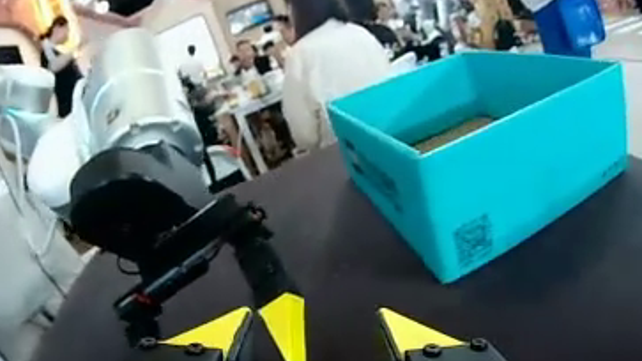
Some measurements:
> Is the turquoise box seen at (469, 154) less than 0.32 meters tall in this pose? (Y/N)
Y
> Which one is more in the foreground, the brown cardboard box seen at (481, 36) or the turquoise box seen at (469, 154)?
The turquoise box
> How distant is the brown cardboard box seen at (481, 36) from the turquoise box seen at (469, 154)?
About 4.833 meters
